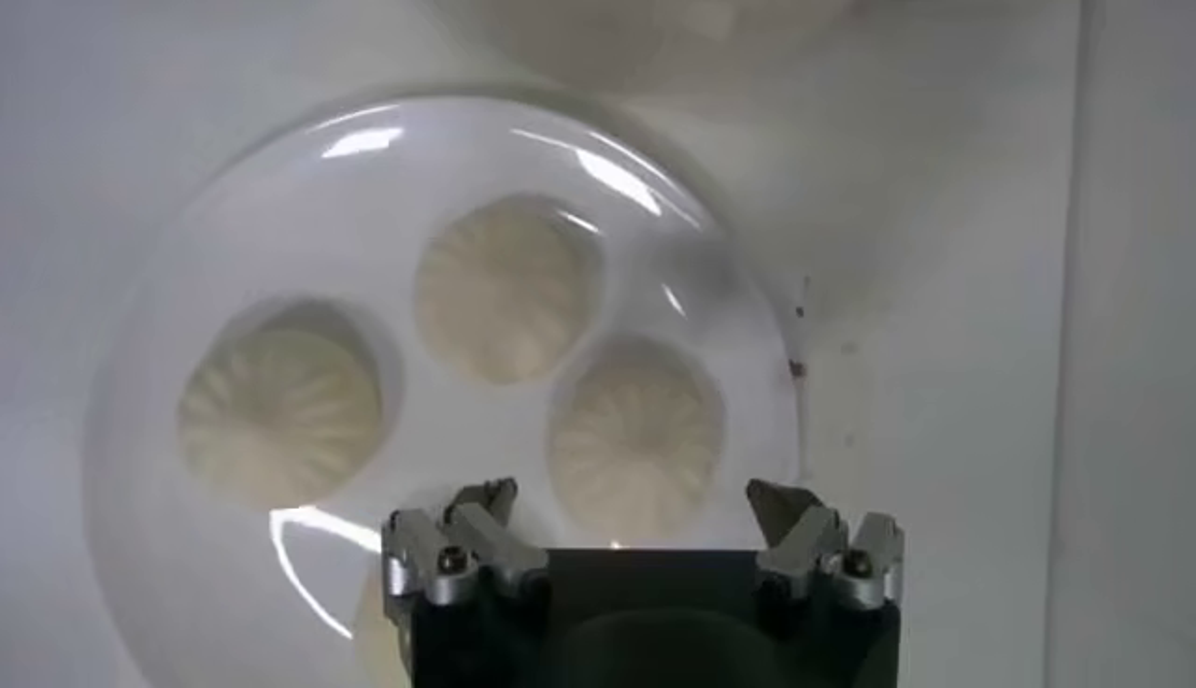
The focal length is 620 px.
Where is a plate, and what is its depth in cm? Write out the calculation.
Position in the image: (230, 578)
Edge pixels: (84, 495), (743, 262)
Apparent size = sqrt((743 - 84)^2 + (495 - 262)^2) = 699 px
True size: about 32.0 cm
Distance from the camera = focal length * true size / apparent size = 620 * 32.0 / 699 = 28.4 cm
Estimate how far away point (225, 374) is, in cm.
25.1
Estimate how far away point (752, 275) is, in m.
0.299
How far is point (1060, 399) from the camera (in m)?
0.327
